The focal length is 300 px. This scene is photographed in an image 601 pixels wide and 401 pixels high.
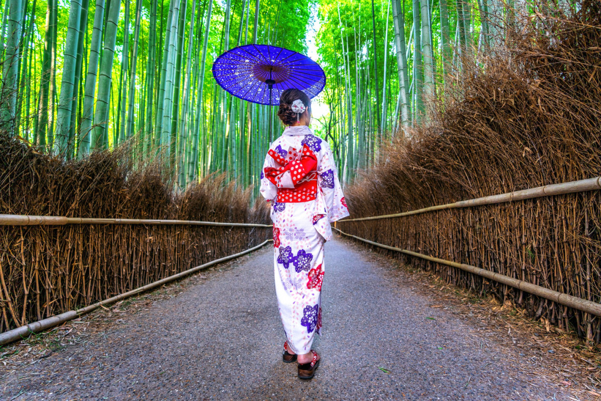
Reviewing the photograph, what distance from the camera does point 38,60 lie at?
5676mm

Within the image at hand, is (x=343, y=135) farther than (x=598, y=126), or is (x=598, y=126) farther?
(x=343, y=135)

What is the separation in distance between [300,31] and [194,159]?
5.52 m

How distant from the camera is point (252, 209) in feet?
20.2

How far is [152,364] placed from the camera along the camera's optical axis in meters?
1.38

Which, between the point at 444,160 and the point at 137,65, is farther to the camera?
the point at 137,65

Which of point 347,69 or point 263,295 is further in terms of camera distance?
point 347,69

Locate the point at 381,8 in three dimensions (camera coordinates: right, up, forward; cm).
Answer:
(219, 520, 801)

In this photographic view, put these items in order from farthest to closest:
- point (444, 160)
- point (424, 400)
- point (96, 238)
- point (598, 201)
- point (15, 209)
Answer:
point (444, 160) → point (96, 238) → point (15, 209) → point (598, 201) → point (424, 400)

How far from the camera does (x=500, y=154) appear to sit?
1.82 metres

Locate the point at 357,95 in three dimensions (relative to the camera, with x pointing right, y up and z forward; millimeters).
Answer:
(1674, 3106, 8766)

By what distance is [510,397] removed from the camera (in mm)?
1089

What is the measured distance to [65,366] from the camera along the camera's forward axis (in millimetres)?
1351

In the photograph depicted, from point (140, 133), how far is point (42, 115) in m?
0.68

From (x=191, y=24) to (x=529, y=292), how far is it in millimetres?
5574

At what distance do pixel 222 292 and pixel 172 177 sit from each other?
1.20 metres

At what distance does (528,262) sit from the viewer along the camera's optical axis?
168cm

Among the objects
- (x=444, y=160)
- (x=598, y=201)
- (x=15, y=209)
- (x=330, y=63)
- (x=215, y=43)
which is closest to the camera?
(x=598, y=201)

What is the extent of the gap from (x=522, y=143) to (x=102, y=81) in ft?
10.1

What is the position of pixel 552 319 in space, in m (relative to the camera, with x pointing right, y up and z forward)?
(1.32, -0.62, 1.55)

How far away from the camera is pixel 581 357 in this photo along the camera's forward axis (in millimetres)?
1277

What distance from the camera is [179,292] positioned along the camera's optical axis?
8.64ft

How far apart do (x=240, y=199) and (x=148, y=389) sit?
3.81 m
